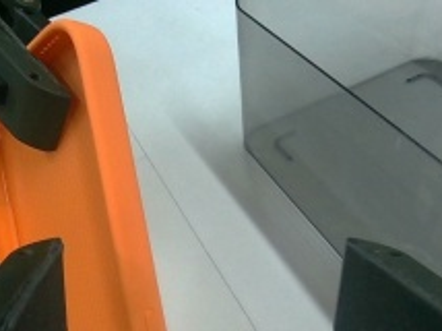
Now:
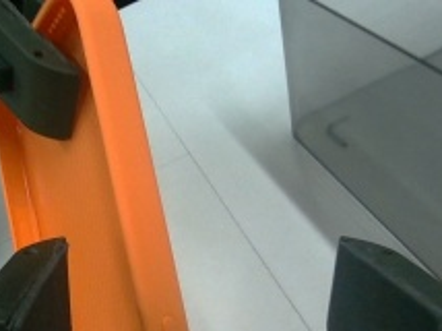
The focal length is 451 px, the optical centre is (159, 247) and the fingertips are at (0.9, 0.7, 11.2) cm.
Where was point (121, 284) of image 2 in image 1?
[103, 281]
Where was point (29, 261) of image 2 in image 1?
[24, 262]
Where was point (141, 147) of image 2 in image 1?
[129, 165]
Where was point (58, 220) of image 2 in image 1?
[39, 221]
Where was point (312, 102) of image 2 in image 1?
[262, 116]
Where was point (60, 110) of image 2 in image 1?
[49, 126]
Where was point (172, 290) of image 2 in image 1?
[153, 288]
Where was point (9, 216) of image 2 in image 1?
out of view
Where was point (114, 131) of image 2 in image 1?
[106, 150]
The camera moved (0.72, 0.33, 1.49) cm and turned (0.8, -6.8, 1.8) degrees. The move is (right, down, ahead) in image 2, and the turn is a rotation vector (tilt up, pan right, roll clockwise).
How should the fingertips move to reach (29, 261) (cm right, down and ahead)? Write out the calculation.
Match in image 1: (24, 262)
Lens distortion: small
Corrected for the turn = (24, 262) rotated by (-0.8, 6.8, -1.8) degrees = (81, 271)
Parallax in x = 81 − 29 = 52 px
Pixels from centre = 81 − 159 = -78 px
Depth = (focal length × move right − pixels from centre × move ahead) / parallax = (451 × 0.72 − (-78) × 1.49) / 52 = (324.72 − (-116.22)) / 52 = 440.94 / 52 = 8.5 cm
Right of the camera = (x − centre x) × depth / focal length = (29 − 159) × 8.5 / 451 = -2.5 cm
Down from the camera = (y − centre y) × depth / focal length = (261 − 247) × 8.5 / 451 = 0.3 cm
From the fingertips = (right, down, depth) − fingertips = (-2.5, 0.3, 8.5) − (0.9, 0.7, 11.2) = (-3.4, -0.4, -2.7) cm
Would the fingertips close on that exact spot? maybe
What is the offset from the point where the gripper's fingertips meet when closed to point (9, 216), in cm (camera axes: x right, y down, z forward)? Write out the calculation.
Match in image 1: out of view, so can't triangulate
Depth by eye ≈ 16.1 cm
Right of the camera = (x − centre x) × depth / focal length = (9 − 159) × 16.1 / 451 = -5.4 cm
Down from the camera = (y − centre y) × depth / focal length = (216 − 247) × 16.1 / 451 = -1.1 cm
From the fingertips = (right, down, depth) − fingertips = (-5.4, -1.1, 16.1) − (0.9, 0.7, 11.2) = (-6.3, -1.8, 4.9) cm
Would the fingertips close on that exact spot? no
